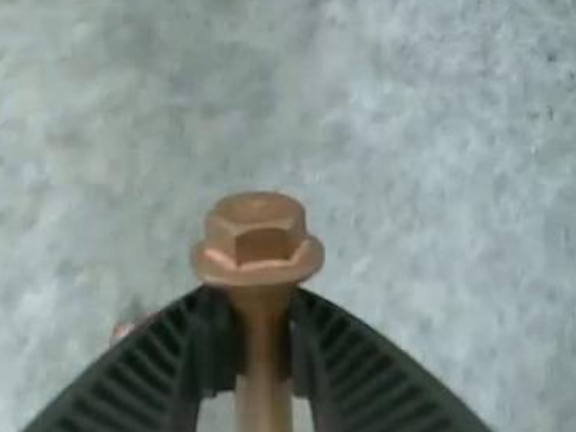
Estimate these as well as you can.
depth from camera for the spot at pixel (473, 150)
24.6 centimetres

Measure the spot at pixel (111, 62) to the spot at pixel (456, 428), straight line.
19.1 centimetres

From where the camera is, is the spot at pixel (188, 50) the more distant one compared to the spot at pixel (456, 428)? Reply YES or NO.
YES

distance from camera to the spot at pixel (111, 62)?
24.6 centimetres

What distance separates the spot at pixel (524, 212) from the camera?
24.8 centimetres

distance camera the spot at pixel (121, 62)
24.6 centimetres

How far into the scene is the spot at pixel (405, 35), counting from the camera?
24.1 centimetres

